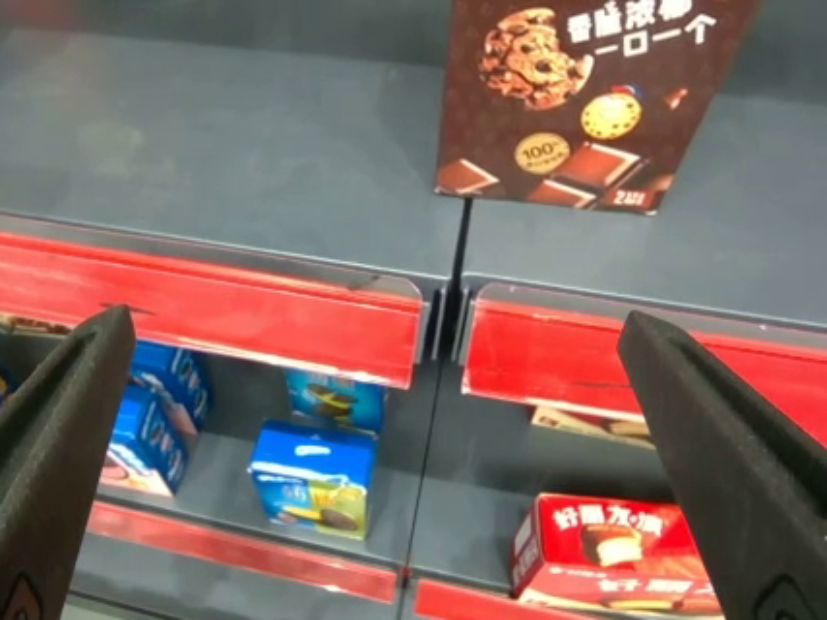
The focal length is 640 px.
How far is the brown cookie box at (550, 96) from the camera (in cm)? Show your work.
True size: about 9.0 cm
Edges: (444, 89), (707, 108)
Size in pixels = sqrt((707 - 444)^2 + (108 - 89)^2) = 264 px
Distance = focal length * true size / size in pixels = 640 * 9.0 / 264 = 21.8 cm
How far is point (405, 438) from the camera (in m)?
0.667
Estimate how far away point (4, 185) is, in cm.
29.5
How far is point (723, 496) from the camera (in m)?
0.091
